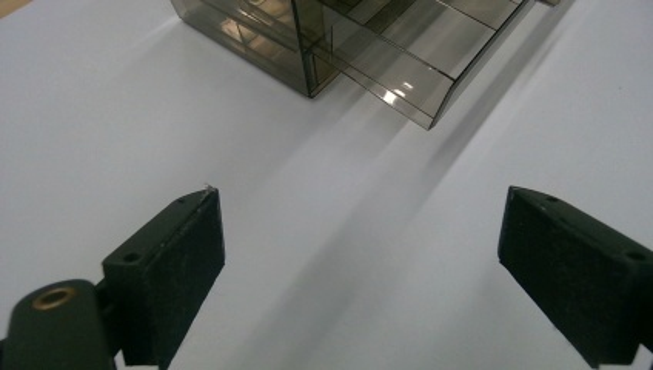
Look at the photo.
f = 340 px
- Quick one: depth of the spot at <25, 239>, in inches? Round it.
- Around 7 in.
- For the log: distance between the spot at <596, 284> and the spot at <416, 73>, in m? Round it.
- Around 0.10 m.
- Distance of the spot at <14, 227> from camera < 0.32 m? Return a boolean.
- True
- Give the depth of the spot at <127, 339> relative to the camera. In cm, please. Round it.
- Around 6 cm.
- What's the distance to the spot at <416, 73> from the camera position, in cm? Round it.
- Around 14 cm.
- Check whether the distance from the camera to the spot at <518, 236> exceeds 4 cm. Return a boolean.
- True
